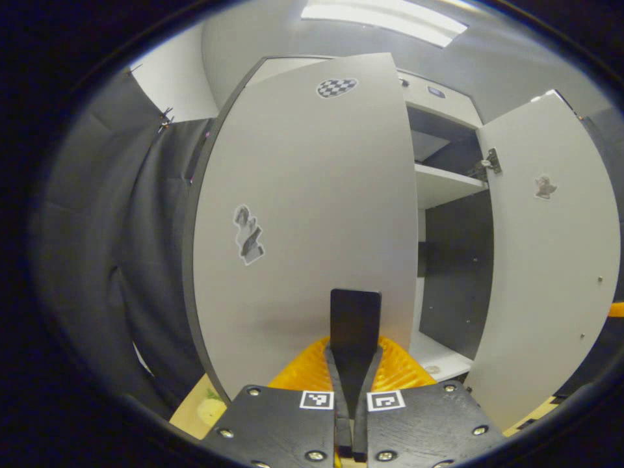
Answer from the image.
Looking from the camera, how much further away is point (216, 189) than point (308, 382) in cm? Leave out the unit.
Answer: 13.5
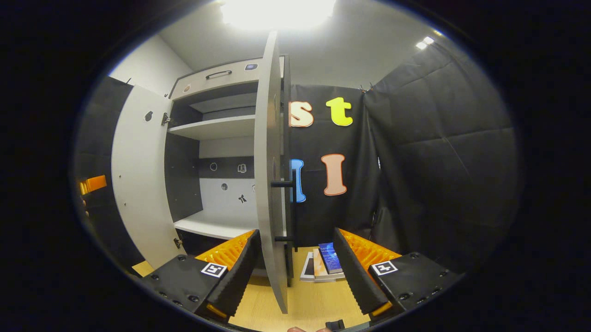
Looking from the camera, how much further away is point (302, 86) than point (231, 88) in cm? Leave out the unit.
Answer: 56.2
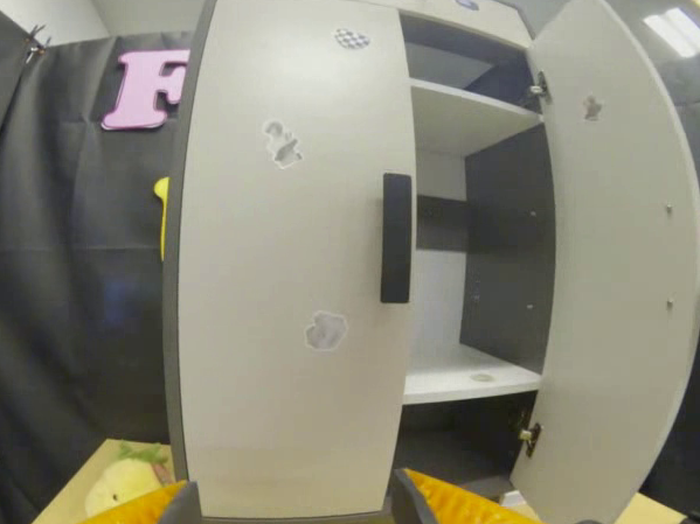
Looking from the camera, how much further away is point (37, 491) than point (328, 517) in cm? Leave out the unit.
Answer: 18.9
